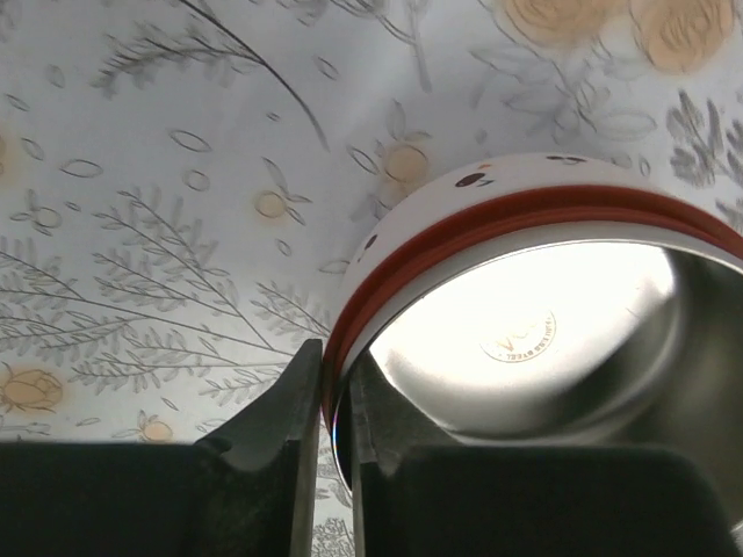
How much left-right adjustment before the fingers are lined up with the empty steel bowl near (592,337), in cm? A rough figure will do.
Right: 8 cm.
